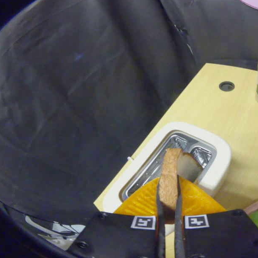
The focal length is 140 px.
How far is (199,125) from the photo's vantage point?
348 millimetres

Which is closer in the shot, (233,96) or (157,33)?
(233,96)

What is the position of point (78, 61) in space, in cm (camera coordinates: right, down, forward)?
(-19.7, -25.8, 41.0)

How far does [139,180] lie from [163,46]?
576mm

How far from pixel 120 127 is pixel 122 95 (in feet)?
0.512

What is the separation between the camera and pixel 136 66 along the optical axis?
0.510 m

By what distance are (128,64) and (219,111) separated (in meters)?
0.389

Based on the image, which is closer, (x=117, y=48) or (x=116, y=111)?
(x=117, y=48)

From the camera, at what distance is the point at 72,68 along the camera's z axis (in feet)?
1.356

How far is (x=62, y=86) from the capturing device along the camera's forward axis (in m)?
0.427

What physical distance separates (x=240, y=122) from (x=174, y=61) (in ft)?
1.445

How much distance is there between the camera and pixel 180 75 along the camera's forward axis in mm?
595

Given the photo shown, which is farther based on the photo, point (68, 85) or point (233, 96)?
point (68, 85)

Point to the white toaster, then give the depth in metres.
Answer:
[217,166], 0.123 metres

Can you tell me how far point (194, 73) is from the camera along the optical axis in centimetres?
59.7

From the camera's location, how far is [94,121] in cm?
53.9

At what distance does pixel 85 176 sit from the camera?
0.614m

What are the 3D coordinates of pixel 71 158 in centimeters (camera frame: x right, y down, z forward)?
(-25.6, 14.3, 55.3)
